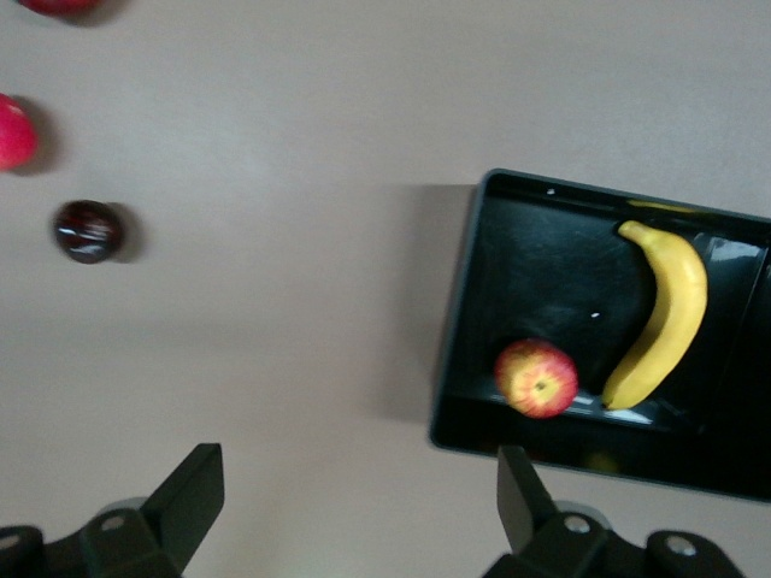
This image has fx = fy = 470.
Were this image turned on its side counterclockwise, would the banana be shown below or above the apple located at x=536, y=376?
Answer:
Above
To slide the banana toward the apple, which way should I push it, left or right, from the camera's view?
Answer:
Left
